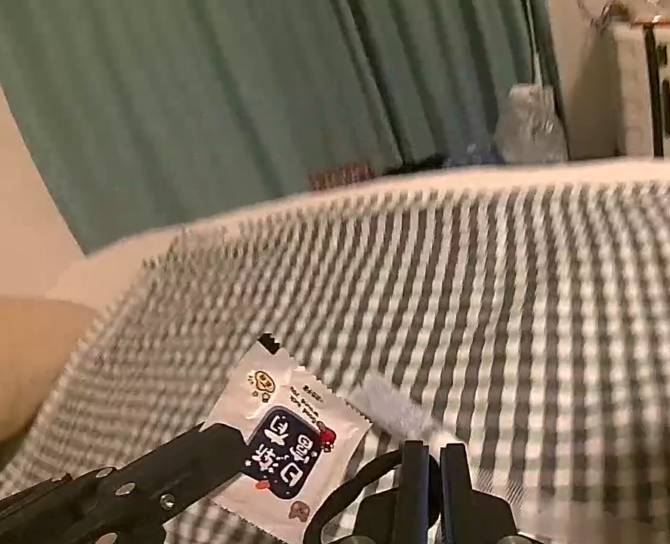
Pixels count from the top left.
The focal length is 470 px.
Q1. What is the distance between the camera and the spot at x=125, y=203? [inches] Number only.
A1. 44

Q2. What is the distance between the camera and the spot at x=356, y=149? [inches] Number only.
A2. 87

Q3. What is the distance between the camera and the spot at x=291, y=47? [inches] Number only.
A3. 70

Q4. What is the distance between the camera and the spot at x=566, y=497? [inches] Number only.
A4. 8

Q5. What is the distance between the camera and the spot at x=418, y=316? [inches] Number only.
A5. 15

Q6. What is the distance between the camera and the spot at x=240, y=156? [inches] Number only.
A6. 58

